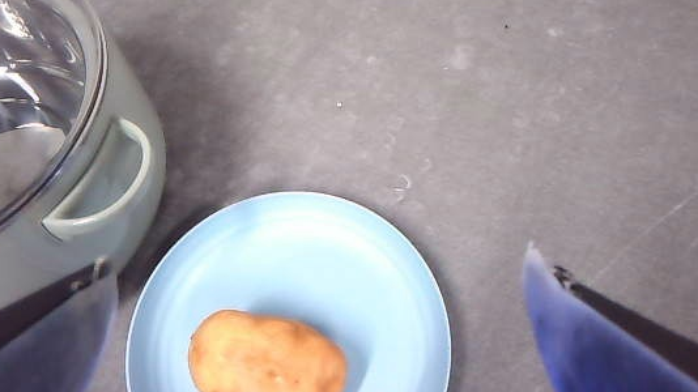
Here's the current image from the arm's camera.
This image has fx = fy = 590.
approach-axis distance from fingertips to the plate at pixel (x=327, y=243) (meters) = 0.249
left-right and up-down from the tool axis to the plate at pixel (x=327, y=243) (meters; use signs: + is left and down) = [-0.003, 0.131]
